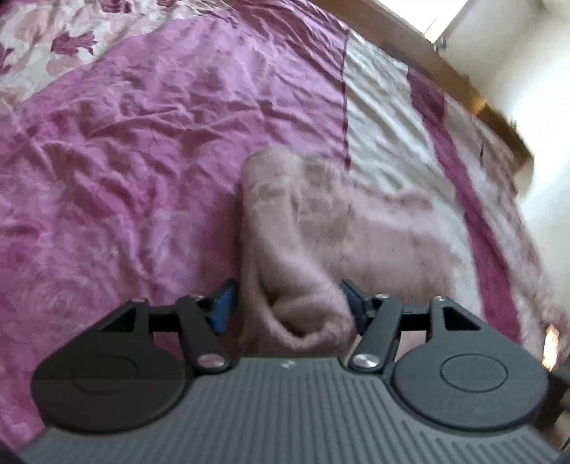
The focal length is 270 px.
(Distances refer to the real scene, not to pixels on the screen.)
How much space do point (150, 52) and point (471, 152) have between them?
107.7 cm

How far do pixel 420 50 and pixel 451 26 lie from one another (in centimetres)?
71.7

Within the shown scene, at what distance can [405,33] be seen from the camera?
1.723m

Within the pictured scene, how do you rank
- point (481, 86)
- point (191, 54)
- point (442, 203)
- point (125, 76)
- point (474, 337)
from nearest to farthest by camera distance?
1. point (474, 337)
2. point (125, 76)
3. point (191, 54)
4. point (442, 203)
5. point (481, 86)

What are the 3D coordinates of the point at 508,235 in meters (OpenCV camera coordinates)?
(0.644, 0.046, 0.577)

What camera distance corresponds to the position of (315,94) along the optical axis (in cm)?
47.0

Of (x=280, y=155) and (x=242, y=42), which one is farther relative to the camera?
(x=242, y=42)

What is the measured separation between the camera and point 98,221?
0.162m

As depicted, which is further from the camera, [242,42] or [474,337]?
[242,42]

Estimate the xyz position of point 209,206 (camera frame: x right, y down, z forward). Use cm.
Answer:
(-6.6, -1.1, 21.5)

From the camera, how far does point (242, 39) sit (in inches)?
19.44

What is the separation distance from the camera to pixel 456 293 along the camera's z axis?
0.318 m

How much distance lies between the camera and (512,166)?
983mm

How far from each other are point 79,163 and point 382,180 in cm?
38.6

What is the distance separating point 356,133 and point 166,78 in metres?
0.324

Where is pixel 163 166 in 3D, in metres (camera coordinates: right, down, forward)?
(-0.115, -0.049, 0.221)

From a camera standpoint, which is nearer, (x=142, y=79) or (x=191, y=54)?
(x=142, y=79)

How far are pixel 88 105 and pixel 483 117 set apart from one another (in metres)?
2.650

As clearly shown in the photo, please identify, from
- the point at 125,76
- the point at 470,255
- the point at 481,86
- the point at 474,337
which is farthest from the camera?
the point at 481,86

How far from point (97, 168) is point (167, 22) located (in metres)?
0.438

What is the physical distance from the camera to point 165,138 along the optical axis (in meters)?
0.238

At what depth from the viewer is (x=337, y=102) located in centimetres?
48.8

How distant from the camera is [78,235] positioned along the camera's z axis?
0.488ft
